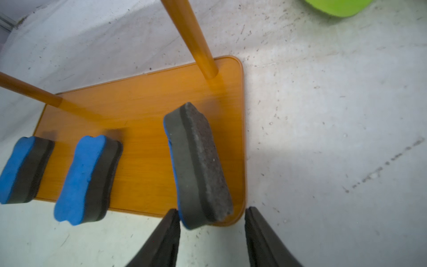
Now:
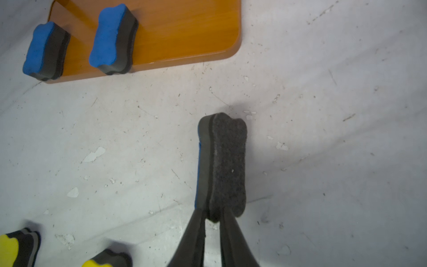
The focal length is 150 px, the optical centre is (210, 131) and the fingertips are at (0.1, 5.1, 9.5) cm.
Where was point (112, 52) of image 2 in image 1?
[79, 209]
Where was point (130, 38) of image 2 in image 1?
[110, 172]
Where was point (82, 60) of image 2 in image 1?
[59, 182]
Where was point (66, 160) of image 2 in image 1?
out of view
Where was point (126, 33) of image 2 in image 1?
[103, 173]
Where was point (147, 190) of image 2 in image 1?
out of view
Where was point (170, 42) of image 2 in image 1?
[155, 186]
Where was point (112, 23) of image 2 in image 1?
[87, 163]
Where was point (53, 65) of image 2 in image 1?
[26, 189]
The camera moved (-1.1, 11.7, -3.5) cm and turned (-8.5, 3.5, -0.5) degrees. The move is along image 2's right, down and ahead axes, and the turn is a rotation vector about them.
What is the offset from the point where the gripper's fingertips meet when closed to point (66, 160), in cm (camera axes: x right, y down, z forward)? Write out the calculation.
Match in image 1: out of view, so can't triangulate
Estimated depth ≈ 19.2 cm
Right of the camera ≈ -18.5 cm
Down from the camera ≈ 3.5 cm
Offset = (right, down, depth) - fingertips = (-18.5, 3.5, 19.2) - (0.1, 5.1, 9.5) = (-18.6, -1.6, 9.7) cm
Between the fingers? no
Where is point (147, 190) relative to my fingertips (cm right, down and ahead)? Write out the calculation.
Match in image 1: out of view, so can't triangulate
Estimated depth ≈ 15.3 cm
Right of the camera ≈ -6.5 cm
Down from the camera ≈ 5.6 cm
Offset = (right, down, depth) - fingertips = (-6.5, 5.6, 15.3) - (0.1, 5.1, 9.5) = (-6.6, 0.5, 5.8) cm
Between the fingers? no
